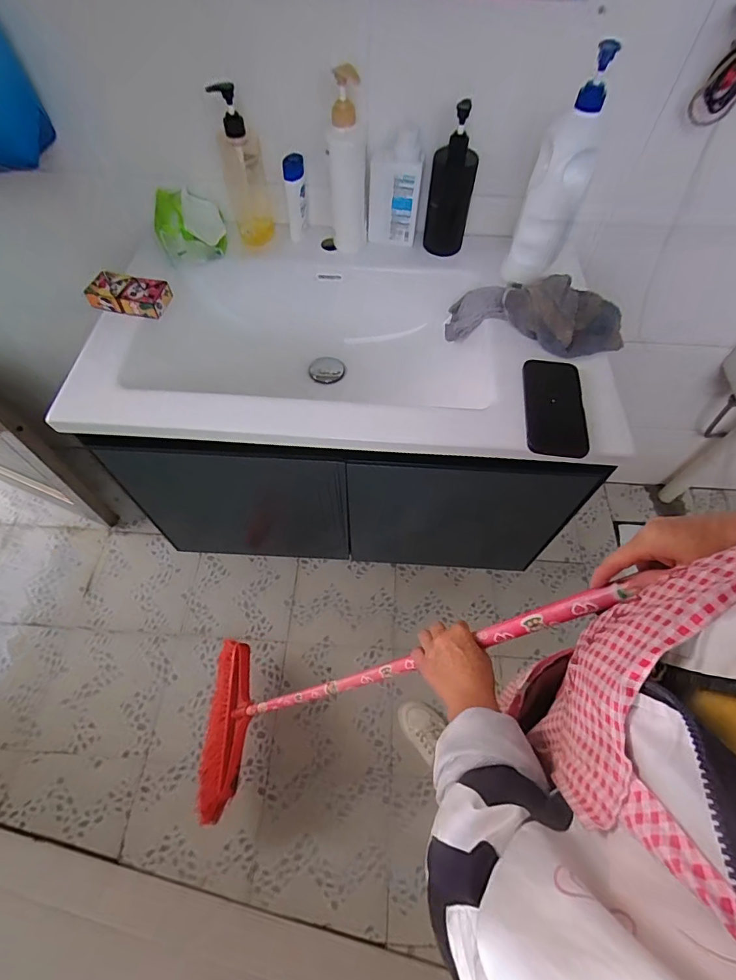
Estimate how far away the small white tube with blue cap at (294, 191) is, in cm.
76.1
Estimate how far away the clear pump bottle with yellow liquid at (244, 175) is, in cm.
72.1
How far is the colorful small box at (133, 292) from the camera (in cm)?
70.8
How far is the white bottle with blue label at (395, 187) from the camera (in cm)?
73.7
